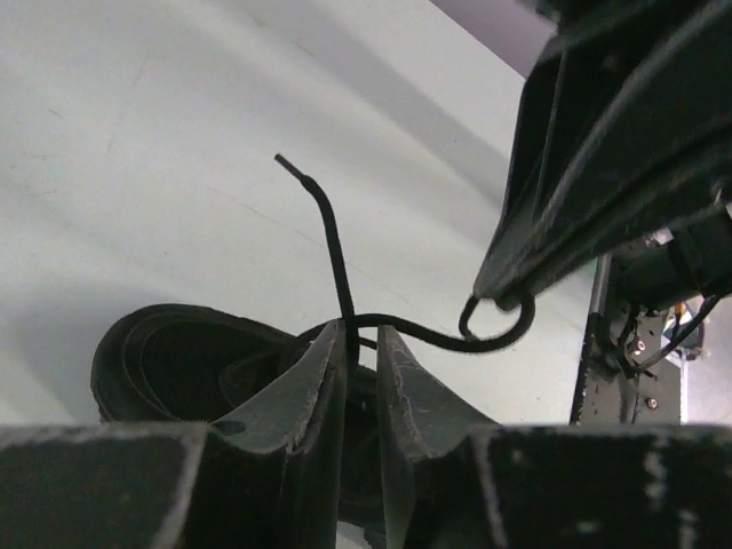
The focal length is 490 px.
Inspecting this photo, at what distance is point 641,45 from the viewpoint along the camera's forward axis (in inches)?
4.60

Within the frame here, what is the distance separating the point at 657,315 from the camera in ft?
1.73

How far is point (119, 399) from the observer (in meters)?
0.23

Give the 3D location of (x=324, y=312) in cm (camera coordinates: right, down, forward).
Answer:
(-3.1, 2.8, 36.3)

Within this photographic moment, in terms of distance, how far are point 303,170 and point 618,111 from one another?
333 millimetres

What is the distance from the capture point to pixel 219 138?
0.39 metres

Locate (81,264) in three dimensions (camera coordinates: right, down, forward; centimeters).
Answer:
(-17.6, -0.6, 30.1)

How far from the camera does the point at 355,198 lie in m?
0.43

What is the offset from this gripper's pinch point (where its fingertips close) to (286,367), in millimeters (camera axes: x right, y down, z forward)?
(-38, 30, 102)

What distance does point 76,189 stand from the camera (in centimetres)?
32.1

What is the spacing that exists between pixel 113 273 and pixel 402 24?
0.45m

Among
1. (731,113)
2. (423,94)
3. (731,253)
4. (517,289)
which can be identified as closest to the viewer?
(731,113)

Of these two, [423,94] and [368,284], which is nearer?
[368,284]

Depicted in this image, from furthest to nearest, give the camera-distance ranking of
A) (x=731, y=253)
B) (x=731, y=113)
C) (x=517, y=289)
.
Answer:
(x=731, y=253), (x=517, y=289), (x=731, y=113)

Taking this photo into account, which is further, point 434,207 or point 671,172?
point 434,207

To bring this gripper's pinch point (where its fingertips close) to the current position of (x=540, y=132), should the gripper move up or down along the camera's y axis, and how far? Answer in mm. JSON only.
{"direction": "up", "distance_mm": 65}

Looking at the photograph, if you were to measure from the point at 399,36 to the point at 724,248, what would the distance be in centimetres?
40.1

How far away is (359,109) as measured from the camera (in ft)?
1.58

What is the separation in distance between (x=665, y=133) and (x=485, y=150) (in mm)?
461

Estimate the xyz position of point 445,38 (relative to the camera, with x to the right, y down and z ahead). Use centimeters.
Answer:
(9.9, -29.5, 61.3)

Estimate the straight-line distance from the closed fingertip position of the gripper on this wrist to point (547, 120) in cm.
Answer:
9.3

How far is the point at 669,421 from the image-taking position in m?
0.47

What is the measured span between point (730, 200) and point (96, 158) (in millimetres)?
357

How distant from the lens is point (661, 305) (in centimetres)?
51.0

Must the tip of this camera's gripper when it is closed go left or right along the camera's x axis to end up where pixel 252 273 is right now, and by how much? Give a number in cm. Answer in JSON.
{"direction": "left", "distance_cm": 7.8}

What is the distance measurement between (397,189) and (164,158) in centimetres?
20.2

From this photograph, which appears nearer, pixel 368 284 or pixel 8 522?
pixel 8 522
